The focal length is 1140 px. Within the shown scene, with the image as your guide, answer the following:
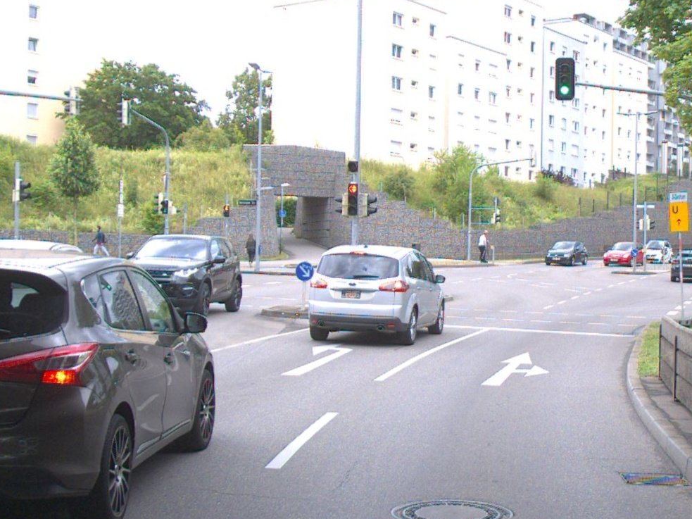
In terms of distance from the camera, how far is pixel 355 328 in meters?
19.8

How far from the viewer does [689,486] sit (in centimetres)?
815

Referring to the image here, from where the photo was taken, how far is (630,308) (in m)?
33.5

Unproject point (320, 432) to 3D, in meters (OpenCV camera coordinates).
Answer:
(-0.23, 1.49, 10.37)

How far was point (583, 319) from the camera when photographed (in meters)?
28.4

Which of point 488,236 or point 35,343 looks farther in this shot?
point 488,236

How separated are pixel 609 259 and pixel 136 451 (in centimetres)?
6483

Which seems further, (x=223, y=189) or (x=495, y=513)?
(x=223, y=189)

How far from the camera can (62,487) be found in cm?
594

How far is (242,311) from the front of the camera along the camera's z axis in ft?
88.9

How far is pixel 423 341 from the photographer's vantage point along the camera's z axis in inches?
812

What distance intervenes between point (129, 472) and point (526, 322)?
2048 centimetres

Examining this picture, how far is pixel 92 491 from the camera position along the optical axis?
244 inches

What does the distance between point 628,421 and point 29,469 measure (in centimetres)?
704

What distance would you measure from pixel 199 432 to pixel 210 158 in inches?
2504

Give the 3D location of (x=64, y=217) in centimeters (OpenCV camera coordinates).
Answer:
(-1546, -220, 6490)

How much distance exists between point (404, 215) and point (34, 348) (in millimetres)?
64802

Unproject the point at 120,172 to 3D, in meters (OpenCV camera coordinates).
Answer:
(-13.37, -4.95, 69.65)

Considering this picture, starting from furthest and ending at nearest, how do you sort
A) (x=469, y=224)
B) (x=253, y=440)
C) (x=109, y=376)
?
(x=469, y=224) → (x=253, y=440) → (x=109, y=376)

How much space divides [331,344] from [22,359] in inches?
537

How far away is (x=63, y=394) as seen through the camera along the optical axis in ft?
19.6

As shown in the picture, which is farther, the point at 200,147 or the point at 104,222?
the point at 200,147

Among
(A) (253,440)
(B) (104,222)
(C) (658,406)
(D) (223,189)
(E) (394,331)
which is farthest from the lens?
(D) (223,189)
